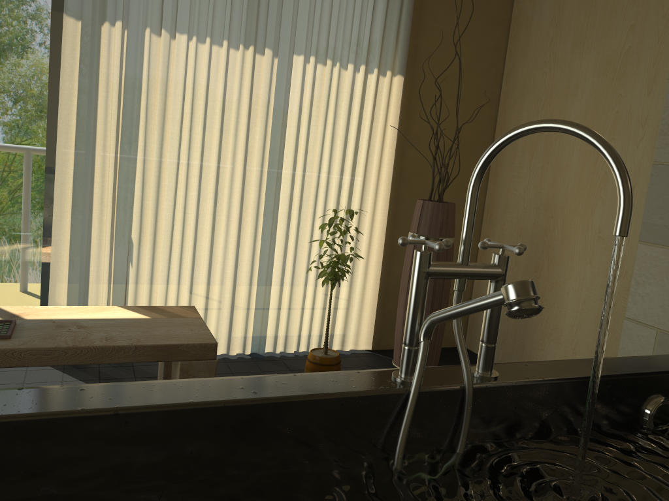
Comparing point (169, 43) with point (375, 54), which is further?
point (375, 54)

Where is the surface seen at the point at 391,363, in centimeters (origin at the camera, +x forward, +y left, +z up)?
(333, -32, -70)

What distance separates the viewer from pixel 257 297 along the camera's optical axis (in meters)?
3.15

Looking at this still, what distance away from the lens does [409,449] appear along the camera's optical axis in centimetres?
98

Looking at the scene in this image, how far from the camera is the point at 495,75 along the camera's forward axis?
3535mm

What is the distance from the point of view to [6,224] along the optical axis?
9.18 feet

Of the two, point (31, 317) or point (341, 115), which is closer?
point (31, 317)

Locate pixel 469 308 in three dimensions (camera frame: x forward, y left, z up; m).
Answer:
(0.88, -0.21, -0.10)

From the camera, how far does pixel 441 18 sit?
3.33 m

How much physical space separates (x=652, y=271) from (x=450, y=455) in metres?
1.61

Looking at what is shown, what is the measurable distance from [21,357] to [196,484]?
1.35m

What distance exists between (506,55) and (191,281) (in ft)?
7.55

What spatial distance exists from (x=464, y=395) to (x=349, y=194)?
2319 mm

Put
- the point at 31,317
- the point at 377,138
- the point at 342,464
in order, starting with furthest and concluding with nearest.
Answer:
1. the point at 377,138
2. the point at 31,317
3. the point at 342,464

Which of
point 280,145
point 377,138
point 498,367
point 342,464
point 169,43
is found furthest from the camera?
point 377,138

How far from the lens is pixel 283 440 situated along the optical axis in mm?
879

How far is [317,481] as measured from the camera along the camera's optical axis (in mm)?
861

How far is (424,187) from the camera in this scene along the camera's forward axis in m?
3.47

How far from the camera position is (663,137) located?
2.19m

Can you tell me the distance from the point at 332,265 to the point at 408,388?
5.35 feet

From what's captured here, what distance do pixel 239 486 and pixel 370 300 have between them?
2.61 metres

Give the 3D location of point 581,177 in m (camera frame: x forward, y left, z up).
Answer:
(2.96, -1.26, 0.33)
